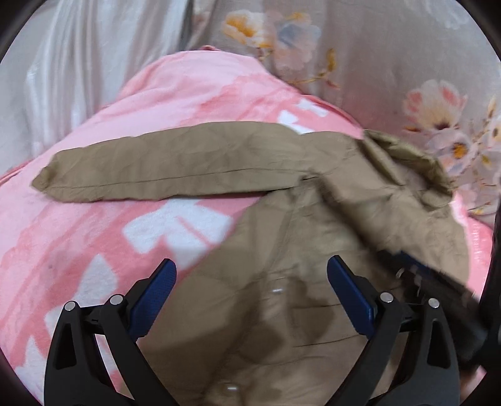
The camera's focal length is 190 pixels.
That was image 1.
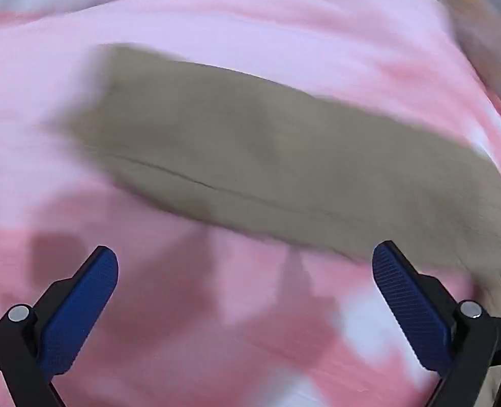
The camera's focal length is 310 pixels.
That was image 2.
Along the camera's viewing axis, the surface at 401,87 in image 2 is 361 millimeters out.
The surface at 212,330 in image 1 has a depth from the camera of 126 millimeters.
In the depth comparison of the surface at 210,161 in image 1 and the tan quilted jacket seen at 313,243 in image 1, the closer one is the tan quilted jacket seen at 313,243 in image 1.
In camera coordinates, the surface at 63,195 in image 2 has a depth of 164 millimeters.
